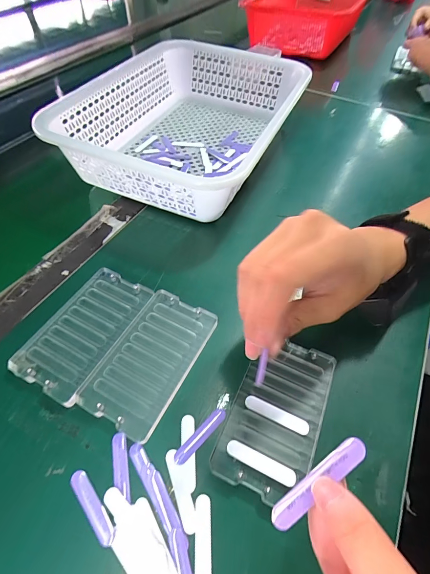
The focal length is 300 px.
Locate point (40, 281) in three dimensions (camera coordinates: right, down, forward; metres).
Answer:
(-0.184, -0.006, 0.312)

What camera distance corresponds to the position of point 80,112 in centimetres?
38.9

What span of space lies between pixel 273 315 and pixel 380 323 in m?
0.165

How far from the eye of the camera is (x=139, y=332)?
27.0 centimetres

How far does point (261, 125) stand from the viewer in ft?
1.730

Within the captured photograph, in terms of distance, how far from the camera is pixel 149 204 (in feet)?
1.242

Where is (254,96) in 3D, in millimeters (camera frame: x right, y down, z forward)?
(72, -345, 535)

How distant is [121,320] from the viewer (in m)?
0.275

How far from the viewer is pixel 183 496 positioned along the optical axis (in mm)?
208

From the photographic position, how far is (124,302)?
0.289m

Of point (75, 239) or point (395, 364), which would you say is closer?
point (395, 364)

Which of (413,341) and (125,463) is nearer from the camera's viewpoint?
(125,463)

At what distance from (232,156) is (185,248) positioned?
190 millimetres

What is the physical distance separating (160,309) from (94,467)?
135 millimetres

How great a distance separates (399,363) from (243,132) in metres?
0.426

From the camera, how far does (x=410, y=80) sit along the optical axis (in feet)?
2.484

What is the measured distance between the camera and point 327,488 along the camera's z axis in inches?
4.79

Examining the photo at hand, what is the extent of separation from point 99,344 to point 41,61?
733 millimetres

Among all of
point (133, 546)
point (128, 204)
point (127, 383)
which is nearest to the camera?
point (133, 546)

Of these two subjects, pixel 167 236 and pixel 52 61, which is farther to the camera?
pixel 52 61

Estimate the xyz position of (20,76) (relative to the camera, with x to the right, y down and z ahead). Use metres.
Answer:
(-0.402, -0.436, 0.612)

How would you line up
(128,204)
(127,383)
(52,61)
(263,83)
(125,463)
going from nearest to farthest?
(125,463) < (127,383) < (128,204) < (263,83) < (52,61)

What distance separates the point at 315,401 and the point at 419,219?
196 millimetres
